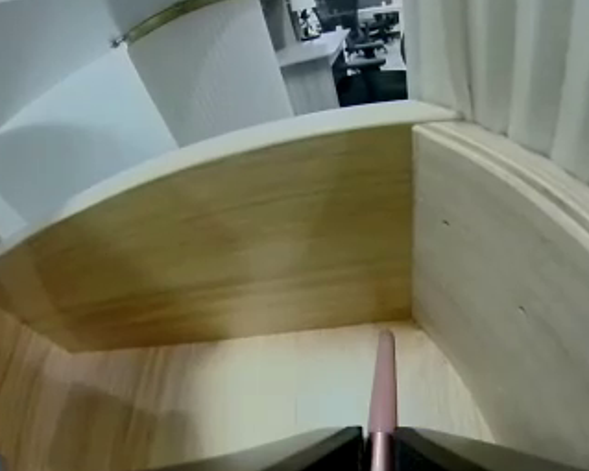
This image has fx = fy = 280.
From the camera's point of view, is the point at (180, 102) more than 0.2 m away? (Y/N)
Y
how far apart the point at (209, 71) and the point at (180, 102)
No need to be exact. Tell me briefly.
0.08 m
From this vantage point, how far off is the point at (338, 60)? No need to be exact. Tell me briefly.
1.43 m, roughly.
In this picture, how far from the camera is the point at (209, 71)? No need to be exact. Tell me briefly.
Depth: 0.50 m.
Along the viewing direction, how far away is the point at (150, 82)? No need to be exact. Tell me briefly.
Roughly 0.50 m.
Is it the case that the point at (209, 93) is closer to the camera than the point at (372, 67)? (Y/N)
Y
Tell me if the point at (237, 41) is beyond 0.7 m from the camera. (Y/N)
N
